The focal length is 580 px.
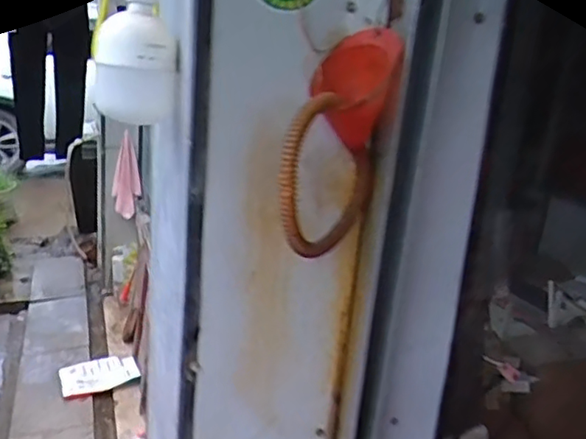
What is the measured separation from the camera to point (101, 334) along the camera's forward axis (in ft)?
8.526

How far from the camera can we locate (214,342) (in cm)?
74.3

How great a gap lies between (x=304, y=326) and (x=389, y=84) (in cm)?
33.4

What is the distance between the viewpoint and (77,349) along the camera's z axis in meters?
2.468

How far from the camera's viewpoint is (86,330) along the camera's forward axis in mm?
2588

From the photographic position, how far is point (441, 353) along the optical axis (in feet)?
2.862

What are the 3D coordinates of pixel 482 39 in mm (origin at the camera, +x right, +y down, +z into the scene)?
(244, -232, 747)

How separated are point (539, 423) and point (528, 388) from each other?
14.5 centimetres

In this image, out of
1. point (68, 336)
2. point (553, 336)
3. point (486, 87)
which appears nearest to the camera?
point (486, 87)

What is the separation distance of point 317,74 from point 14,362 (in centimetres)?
218.9

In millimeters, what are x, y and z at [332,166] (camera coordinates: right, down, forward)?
(49, -66, 728)

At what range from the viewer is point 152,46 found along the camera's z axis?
0.682 metres

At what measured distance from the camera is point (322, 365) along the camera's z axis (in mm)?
802

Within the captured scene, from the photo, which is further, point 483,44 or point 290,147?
point 483,44

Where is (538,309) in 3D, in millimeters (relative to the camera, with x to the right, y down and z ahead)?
(622, 229, 1471)

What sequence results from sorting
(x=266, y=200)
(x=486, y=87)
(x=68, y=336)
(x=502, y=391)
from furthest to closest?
(x=68, y=336), (x=502, y=391), (x=486, y=87), (x=266, y=200)

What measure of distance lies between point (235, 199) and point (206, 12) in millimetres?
210

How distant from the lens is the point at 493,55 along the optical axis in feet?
2.455

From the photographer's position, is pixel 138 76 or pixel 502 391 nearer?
pixel 138 76

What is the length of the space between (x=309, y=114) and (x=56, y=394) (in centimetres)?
197.6

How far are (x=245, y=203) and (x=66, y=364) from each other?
199.0 centimetres

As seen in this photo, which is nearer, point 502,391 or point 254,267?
point 254,267

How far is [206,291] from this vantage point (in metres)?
0.713
